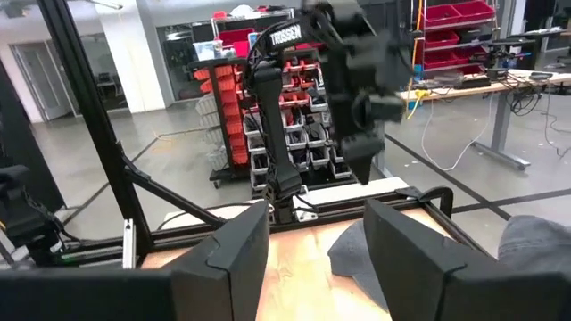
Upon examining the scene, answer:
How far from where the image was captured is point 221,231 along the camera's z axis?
0.254 ft

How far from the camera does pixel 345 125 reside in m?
0.451

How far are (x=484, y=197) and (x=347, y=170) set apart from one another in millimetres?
1082

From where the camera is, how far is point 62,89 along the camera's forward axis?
5.070 m

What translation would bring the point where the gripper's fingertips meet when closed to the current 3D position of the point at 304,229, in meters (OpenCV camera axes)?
(0.036, 0.156, 0.640)

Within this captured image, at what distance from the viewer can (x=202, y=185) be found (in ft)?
9.573

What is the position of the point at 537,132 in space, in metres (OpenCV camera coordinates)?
(2.829, -0.338, 3.216)

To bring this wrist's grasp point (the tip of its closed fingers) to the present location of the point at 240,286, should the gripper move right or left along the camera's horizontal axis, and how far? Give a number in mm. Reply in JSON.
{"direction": "left", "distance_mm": 21}

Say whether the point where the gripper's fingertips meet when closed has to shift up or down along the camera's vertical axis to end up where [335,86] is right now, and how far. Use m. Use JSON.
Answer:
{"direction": "up", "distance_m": 0.134}

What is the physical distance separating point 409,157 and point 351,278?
2.787 metres

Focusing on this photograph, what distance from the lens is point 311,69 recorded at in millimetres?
2230

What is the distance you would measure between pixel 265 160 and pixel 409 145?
6.186 feet

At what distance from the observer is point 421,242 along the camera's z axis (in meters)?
0.070

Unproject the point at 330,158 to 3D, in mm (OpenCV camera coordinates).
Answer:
(374, -34, 2465)

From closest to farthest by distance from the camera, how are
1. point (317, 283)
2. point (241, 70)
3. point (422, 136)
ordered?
point (317, 283) → point (241, 70) → point (422, 136)

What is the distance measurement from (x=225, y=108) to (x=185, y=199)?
6.789ft

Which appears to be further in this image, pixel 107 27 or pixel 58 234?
pixel 107 27

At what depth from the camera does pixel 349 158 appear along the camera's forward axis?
0.413 metres

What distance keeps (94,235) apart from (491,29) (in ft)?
19.376

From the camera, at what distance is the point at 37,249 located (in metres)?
0.691

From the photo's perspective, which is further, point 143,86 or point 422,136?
point 143,86

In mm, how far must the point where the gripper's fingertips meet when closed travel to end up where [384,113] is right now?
354

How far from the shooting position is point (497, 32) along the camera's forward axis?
4684mm

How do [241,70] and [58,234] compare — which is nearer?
[58,234]

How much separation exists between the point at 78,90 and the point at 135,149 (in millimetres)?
3968

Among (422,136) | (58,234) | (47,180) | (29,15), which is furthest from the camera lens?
(29,15)

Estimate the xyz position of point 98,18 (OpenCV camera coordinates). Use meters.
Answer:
(-3.122, -2.392, 4.733)
